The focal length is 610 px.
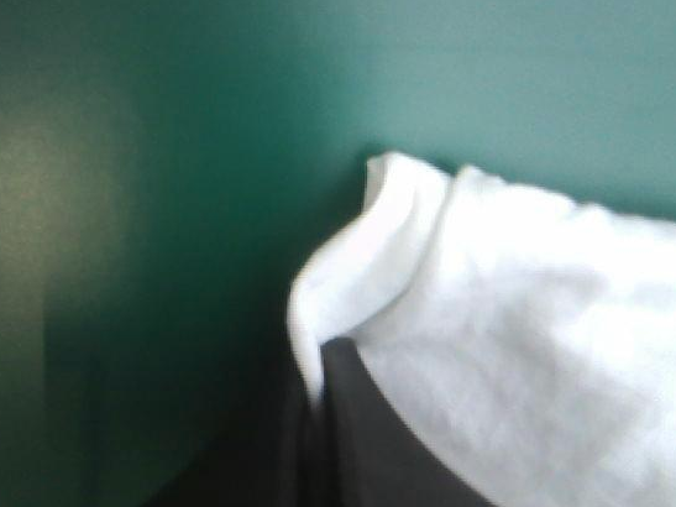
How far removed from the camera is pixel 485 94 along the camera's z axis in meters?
0.108

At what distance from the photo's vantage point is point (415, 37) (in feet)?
0.342

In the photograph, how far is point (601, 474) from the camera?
0.127 meters

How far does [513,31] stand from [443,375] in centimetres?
6.4

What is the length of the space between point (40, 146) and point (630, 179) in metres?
0.106

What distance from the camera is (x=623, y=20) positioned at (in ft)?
0.352

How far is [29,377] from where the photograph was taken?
11.6 cm

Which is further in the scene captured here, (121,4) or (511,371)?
(511,371)

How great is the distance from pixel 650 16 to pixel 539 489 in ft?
0.300

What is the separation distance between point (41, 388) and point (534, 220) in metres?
0.098

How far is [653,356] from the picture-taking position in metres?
0.121

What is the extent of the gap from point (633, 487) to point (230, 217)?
0.096 metres

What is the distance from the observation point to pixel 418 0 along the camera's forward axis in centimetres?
10.3

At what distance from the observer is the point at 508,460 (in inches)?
4.95

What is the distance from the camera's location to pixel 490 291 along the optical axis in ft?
0.387

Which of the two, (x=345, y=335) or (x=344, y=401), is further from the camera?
(x=345, y=335)

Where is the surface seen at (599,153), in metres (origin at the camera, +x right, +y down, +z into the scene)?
(0.048, -0.018, 0.114)

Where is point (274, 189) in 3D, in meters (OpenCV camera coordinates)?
(-0.011, -0.012, 0.110)

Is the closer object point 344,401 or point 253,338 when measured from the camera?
point 344,401

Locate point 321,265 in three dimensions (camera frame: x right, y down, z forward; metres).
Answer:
(-0.003, 0.002, 0.110)

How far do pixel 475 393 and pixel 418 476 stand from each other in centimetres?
5.1
